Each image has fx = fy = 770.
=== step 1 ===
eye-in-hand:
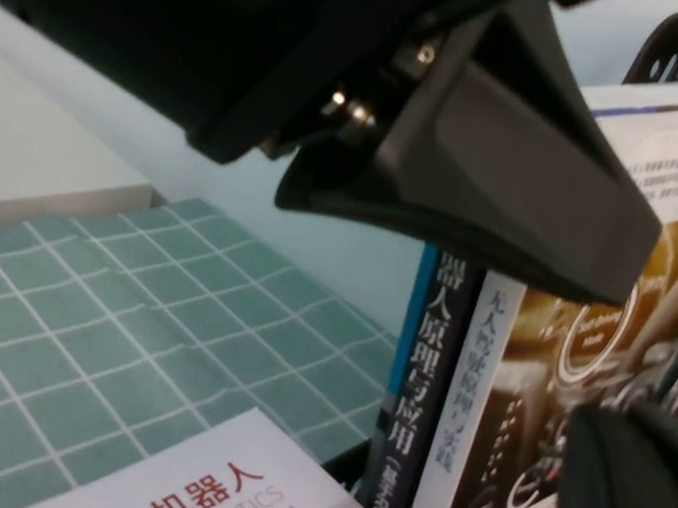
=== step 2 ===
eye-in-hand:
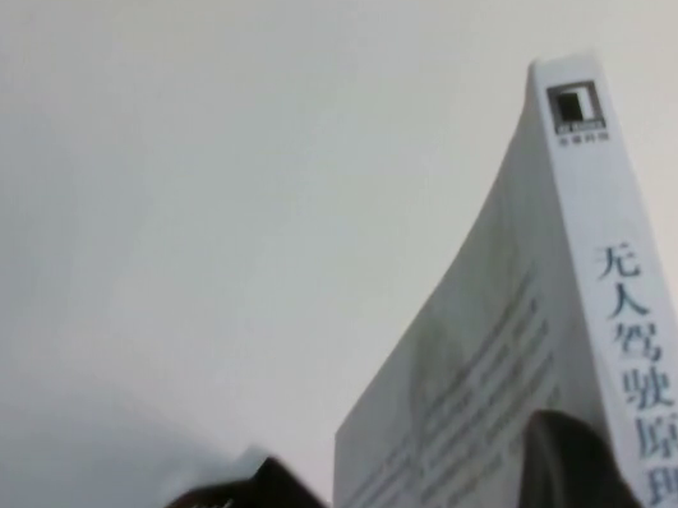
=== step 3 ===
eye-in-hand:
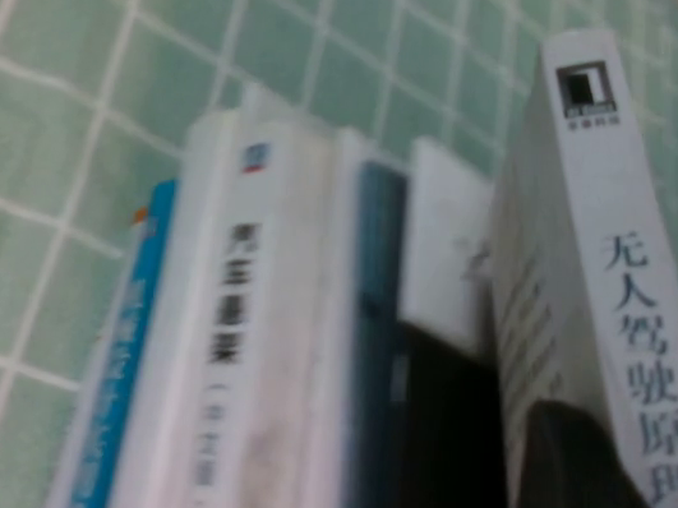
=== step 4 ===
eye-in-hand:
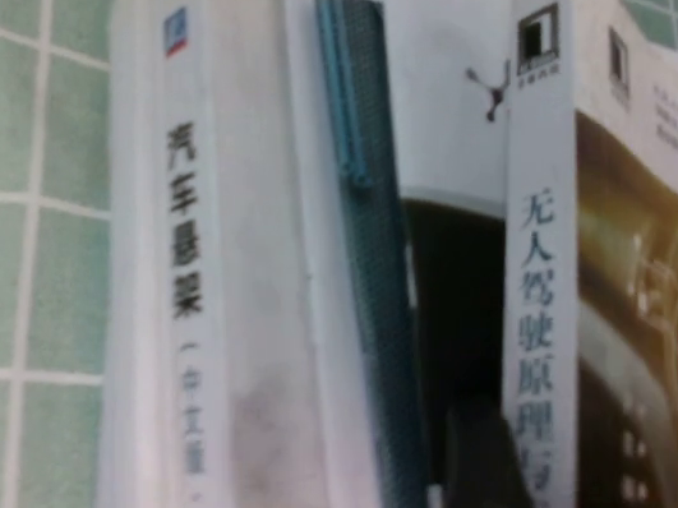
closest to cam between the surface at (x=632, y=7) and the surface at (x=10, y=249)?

surface at (x=10, y=249)

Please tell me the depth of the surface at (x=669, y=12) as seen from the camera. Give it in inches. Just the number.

15.1

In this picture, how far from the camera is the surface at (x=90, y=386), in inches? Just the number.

8.6

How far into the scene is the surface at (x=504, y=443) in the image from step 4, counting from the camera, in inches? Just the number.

3.9

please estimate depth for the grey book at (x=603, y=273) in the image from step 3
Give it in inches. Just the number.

4.7

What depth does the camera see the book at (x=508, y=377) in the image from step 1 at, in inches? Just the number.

8.6

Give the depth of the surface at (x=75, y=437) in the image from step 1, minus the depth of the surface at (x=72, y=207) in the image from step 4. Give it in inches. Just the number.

6.7

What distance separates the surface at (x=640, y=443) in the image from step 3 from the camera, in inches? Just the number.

4.1

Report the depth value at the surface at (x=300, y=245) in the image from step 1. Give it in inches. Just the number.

23.9

